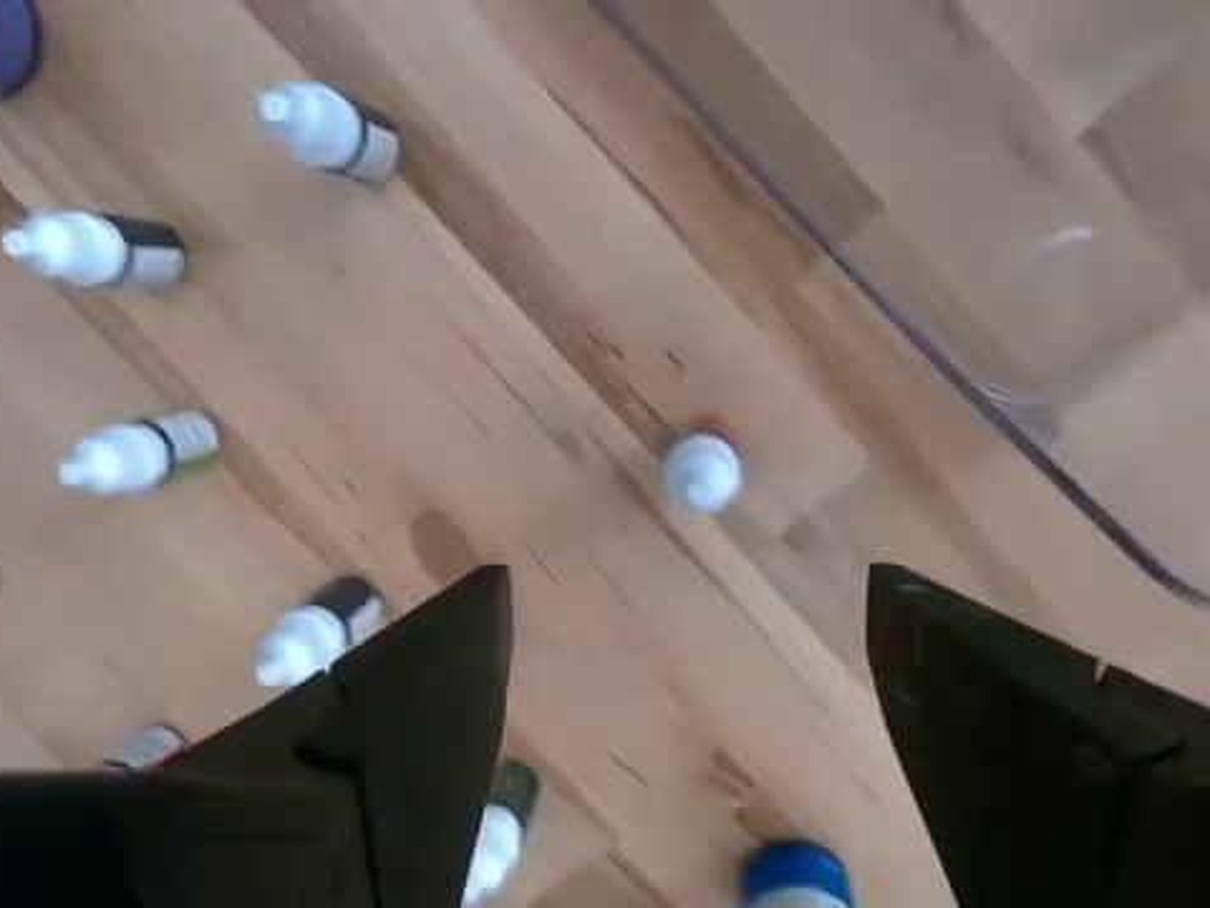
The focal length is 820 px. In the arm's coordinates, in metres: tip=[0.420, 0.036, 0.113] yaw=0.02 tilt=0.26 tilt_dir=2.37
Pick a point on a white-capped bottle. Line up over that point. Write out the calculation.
White-capped bottle: pixel (89, 250)
Spot straight below the gripper: (729, 478)
Gap right in the picture ≈ -0.157 m
Gap up in the picture ≈ 0.051 m
Picture right, in the arm's axes = (cos(yaw), sin(yaw)) = (cos(0.02), sin(0.02)) = (1.000, 0.020)
Picture up, in the arm's axes = (-sin(yaw), cos(yaw)) = (-0.020, 1.000)
Move = gap right * picture right + gap up * picture up = -0.157 * (1.000, 0.020) + 0.051 * (-0.020, 1.000) = (-0.158, 0.048) m
New position = tip + move = (0.420, 0.036) + (-0.158, 0.048) = (0.262, 0.084) m
Length of the move = sqrt((-0.158)^2 + 0.048^2) = 0.165 m
Already lined up (within 0.02 m)? 0.165 >= 0.02, so no
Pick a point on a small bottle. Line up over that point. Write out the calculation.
Small bottle: pixel (122, 462)
Spot straight below the gripper: (729, 478)
Gap right in the picture ≈ -0.151 m
Gap up in the picture ≈ -0.001 m
Picture right, in the arm's axes = (cos(yaw), sin(yaw)) = (cos(0.02), sin(0.02)) = (1.000, 0.020)
Picture up, in the arm's axes = (-sin(yaw), cos(yaw)) = (-0.020, 1.000)
Move = gap right * picture right + gap up * picture up = -0.151 * (1.000, 0.020) + (-0.001) * (-0.020, 1.000) = (-0.151, -0.004) m
New position = tip + move = (0.420, 0.036) + (-0.151, -0.004) = (0.269, 0.032) m
Length of the move = sqrt((-0.151)^2 + (-0.004)^2) = 0.151 m
Already lined up (within 0.02 m)? 0.151 >= 0.02, so no
